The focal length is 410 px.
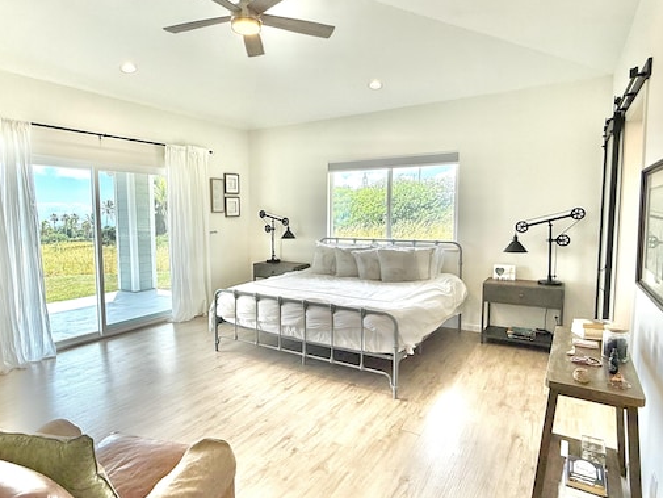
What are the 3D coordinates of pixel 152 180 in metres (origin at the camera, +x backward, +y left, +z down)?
(-4.96, 2.24, -0.85)

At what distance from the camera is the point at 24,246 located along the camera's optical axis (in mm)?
3552

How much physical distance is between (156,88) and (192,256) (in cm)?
206

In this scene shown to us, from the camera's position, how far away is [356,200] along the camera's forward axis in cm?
547

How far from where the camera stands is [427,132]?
4908mm

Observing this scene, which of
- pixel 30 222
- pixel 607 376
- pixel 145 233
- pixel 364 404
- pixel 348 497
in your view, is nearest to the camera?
pixel 607 376

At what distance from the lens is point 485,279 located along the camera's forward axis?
15.4 ft

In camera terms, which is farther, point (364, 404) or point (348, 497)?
point (364, 404)

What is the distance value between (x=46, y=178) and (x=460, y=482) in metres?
4.35

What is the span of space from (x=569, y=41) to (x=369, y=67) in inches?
66.0

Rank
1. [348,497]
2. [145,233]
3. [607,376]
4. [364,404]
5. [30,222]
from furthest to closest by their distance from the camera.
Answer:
[145,233]
[30,222]
[364,404]
[348,497]
[607,376]

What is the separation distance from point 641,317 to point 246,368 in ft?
9.34

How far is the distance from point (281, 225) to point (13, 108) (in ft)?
11.3

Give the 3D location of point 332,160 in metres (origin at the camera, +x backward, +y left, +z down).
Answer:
(-5.55, 0.00, -1.20)

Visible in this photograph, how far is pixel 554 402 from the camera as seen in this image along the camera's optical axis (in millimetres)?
1647

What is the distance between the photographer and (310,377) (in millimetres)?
3452

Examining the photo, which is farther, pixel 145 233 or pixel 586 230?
pixel 145 233

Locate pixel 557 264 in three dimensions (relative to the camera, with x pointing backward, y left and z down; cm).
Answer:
(-435, -232, 16)

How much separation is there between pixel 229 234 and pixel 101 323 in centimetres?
214

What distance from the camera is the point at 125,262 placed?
15.5 feet

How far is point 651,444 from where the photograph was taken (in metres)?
1.80

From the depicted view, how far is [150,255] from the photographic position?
505 centimetres

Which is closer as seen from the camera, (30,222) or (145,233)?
(30,222)
